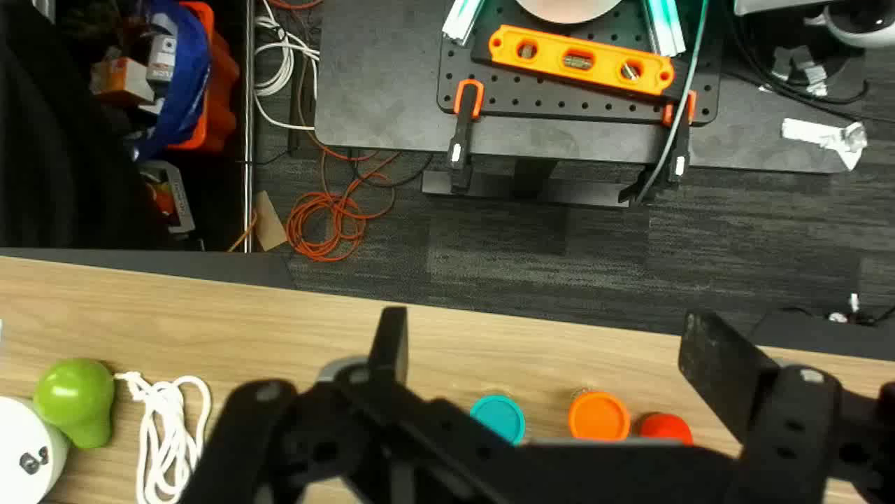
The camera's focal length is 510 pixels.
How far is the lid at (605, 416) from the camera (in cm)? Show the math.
True size ~ 5.2 cm
Edges: (568, 416), (629, 416)
Apparent size = 629 - 568 = 61 px
Distance from the camera = focal length * true size / apparent size = 510 * 5.2 / 61 = 43.5 cm
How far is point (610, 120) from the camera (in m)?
0.567
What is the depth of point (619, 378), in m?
0.498
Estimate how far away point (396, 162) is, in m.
1.620
